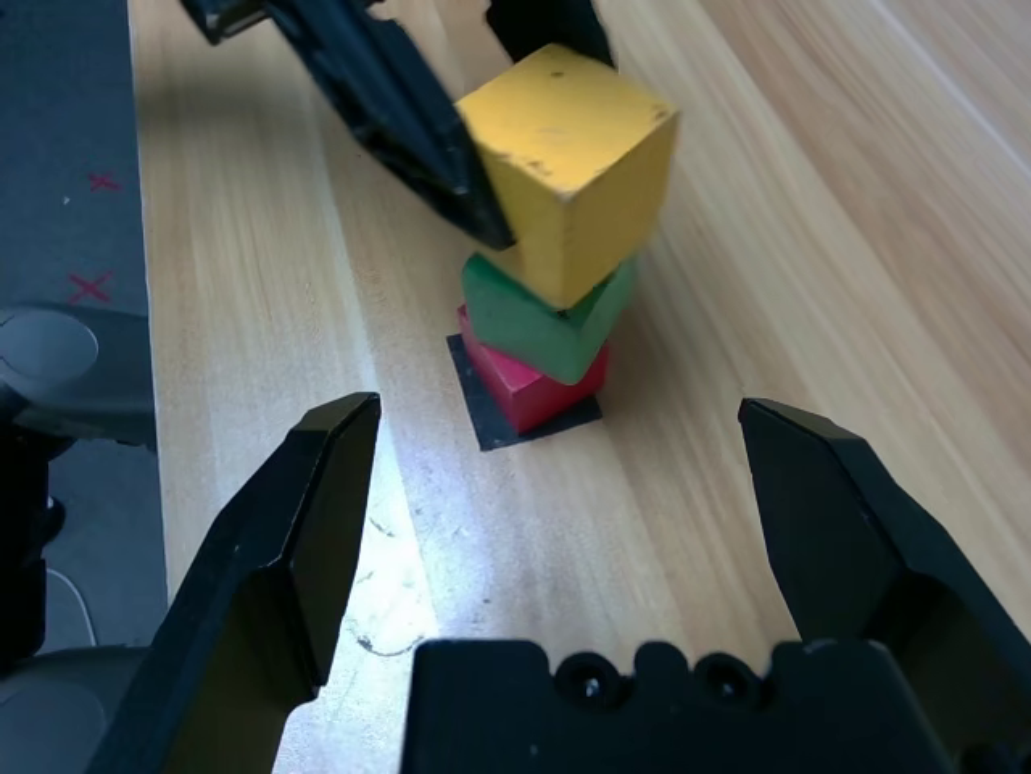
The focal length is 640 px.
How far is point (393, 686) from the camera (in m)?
0.21
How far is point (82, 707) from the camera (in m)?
0.33
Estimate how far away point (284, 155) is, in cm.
31.8
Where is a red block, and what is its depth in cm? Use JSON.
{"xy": [527, 395], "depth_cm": 22.0}
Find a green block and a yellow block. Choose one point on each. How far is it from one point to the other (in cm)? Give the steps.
Green block: pixel (556, 342), depth ≈ 18.9 cm
Yellow block: pixel (574, 141), depth ≈ 13.9 cm
Gap in the image plane ≈ 4.1 cm
Depth gap = 18.9 - 13.9 = 5.0 cm
Straight-line distance = √(gap in the image plane² + depth gap²) = √(4.1² + 5.0²) = 6.5 cm
